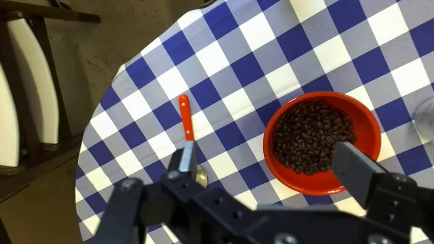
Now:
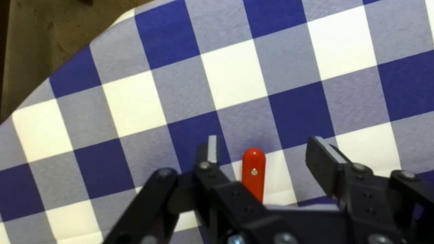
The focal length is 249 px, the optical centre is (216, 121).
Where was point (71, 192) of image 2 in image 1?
[123, 148]
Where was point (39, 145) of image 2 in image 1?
[104, 131]
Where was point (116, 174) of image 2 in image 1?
[138, 136]
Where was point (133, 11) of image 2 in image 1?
[124, 65]
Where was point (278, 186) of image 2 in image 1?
[205, 126]
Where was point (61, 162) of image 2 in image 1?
[115, 136]
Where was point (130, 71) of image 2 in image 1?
[130, 92]
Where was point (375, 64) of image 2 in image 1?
[229, 64]
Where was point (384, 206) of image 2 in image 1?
on the gripper
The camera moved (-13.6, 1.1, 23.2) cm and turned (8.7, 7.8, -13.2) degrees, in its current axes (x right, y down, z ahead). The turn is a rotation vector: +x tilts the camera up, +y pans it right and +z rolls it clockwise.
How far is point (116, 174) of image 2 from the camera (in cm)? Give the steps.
Same point in image 1: (138, 136)
Lens distortion: small
With the camera's turn undone = (138, 136) rotated by (-8.7, -7.8, 13.2) degrees = (91, 152)
Disparity in x = 91 - 116 = -25 px
Pixels from centre = 91 - 216 = -125 px
Depth = (focal length * move right - pixels from centre * move ahead) / disparity = (249 * (-13.6) - (-125) * 23.2) / (-25) = (-3386.4 - (-2900)) / (-25) = -486.4 / (-25) = 19.5 cm
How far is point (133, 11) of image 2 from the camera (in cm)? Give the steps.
Same point in image 1: (124, 65)
Lens distortion: small
With the camera's turn undone = (124, 65) rotated by (-8.7, -7.8, 13.2) degrees = (99, 77)
Disparity in y = 77 - 11 = 66 px
Pixels from centre = 77 - 121 = -44 px
Depth = (focal length * move down - pixels from centre * move ahead) / disparity = (249 * 1.1 - (-44) * 23.2) / 66 = (273.9 - (-1020.8)) / 66 = 1294.7 / 66 = 19.6 cm
